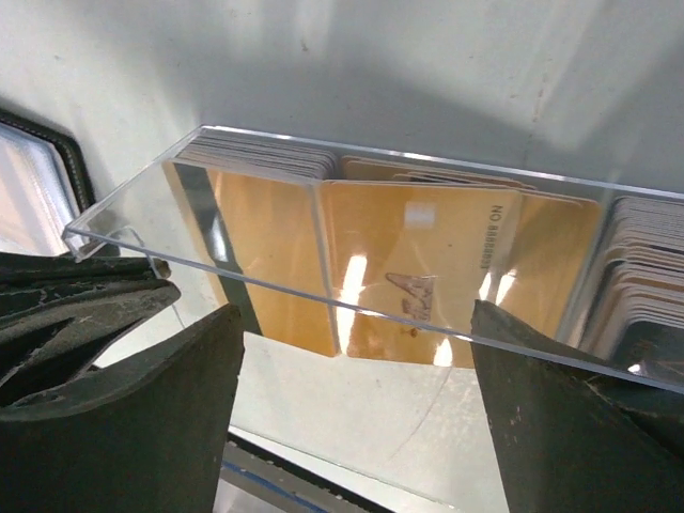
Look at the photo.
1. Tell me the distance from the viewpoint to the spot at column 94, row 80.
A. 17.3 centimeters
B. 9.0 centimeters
A.
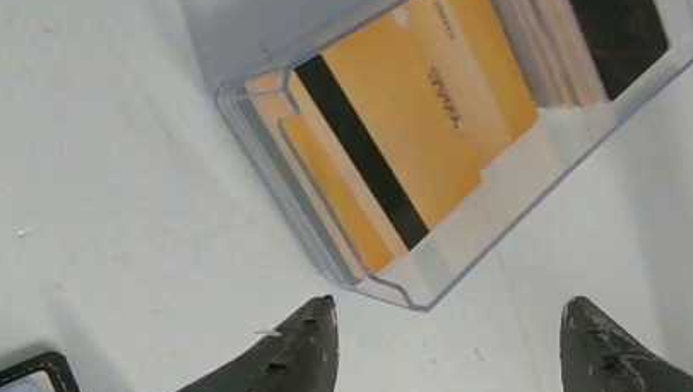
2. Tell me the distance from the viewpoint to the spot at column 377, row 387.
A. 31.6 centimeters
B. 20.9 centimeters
A.
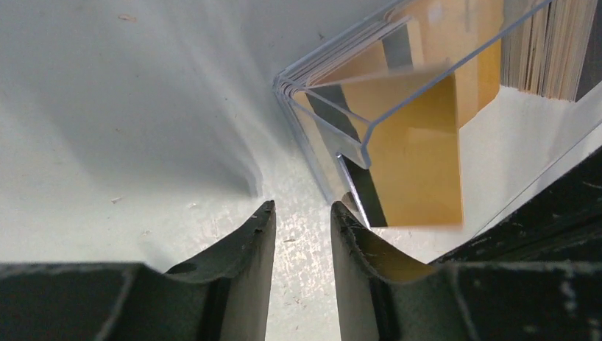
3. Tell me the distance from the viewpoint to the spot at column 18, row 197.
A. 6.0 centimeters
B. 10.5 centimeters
B.
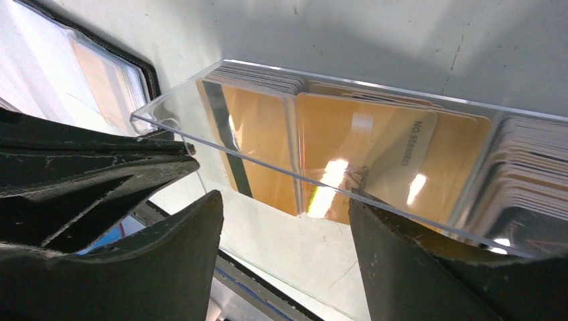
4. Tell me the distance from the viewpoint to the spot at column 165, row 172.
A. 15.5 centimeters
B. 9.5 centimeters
A.
